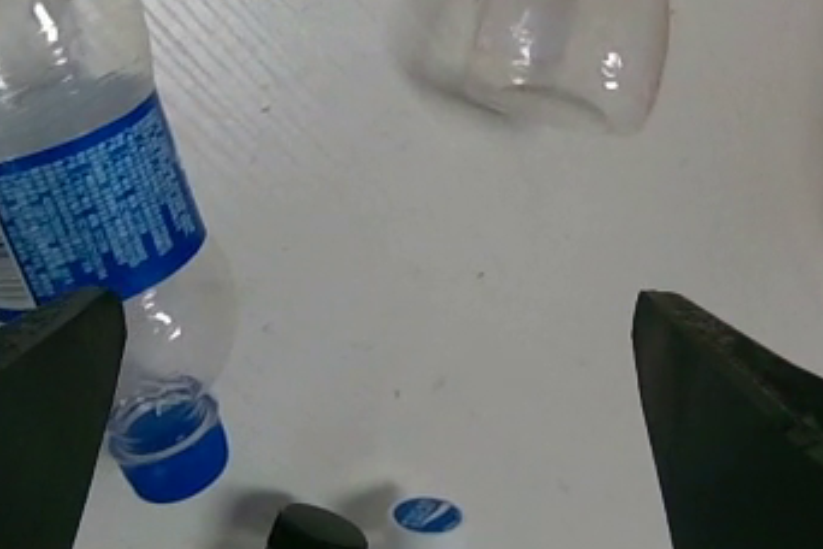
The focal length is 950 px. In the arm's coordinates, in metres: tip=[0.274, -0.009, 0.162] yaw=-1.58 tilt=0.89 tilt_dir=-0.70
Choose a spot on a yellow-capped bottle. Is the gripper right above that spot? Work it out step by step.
Yellow-capped bottle: pixel (573, 32)
Where the gripper would land: (145, 202)
Gap right in the picture ≈ 0.149 m
Gap up in the picture ≈ 0.032 m
Picture right, in the arm's axes = (cos(yaw), sin(yaw)) = (cos(-1.58), sin(-1.58)) = (-0.009, -1.000)
Picture up, in the arm's axes = (-sin(yaw), cos(yaw)) = (1.000, -0.009)
Move = gap right × picture right + gap up × picture up = 0.149 × (-0.009, -1.000) + 0.032 × (1.000, -0.009) = (0.031, -0.149) m
Goal = tip + move = (0.274, -0.009) + (0.031, -0.149) = (0.305, -0.158) m
Distance to move = √(0.031² + (-0.149)²) = 0.152 m
Lined up (within 0.02 m)? 0.152 ≥ 0.02, so no
